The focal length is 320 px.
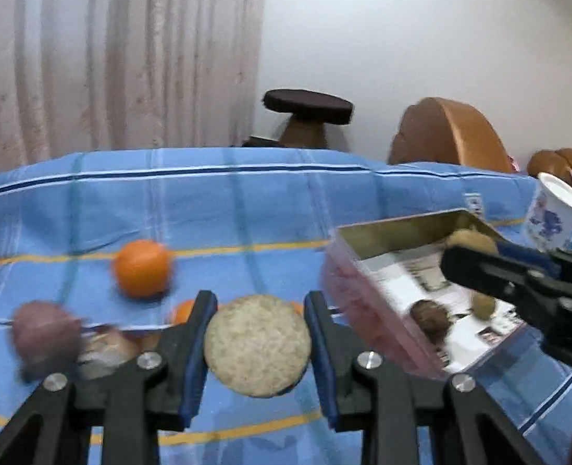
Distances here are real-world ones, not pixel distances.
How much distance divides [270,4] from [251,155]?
2.376 m

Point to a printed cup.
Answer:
(554,213)

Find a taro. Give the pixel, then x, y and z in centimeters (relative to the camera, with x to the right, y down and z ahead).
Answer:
[429, 316], at (10.7, 6.2, 21.5)

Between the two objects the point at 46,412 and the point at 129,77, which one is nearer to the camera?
the point at 46,412

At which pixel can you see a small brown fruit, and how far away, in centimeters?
[484,304], 23.8 centimeters

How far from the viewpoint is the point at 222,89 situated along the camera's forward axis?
1864mm

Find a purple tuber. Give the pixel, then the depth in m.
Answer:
(44, 333), 0.126 m

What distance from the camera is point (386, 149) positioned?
249.7cm

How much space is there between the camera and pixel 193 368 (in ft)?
0.261

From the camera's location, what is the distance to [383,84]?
2.219 m

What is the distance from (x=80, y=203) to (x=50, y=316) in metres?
0.145

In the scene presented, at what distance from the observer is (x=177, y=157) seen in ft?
0.967

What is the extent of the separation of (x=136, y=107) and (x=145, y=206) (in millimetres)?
1066

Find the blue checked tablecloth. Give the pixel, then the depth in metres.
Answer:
(218,197), 0.288 metres

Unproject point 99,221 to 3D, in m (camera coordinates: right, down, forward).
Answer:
(-0.165, -0.009, 0.248)

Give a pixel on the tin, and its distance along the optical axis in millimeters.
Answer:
[379,296], 197 millimeters

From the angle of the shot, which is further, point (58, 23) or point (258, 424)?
point (58, 23)

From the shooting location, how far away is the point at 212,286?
244 mm

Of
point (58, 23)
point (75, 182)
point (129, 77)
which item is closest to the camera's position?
point (75, 182)

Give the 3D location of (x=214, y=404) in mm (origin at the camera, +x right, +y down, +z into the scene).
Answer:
(-40, 100, 162)

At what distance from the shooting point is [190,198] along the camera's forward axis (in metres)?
0.280

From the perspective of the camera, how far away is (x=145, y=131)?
3.847 ft

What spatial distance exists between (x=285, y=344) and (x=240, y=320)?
1.6cm
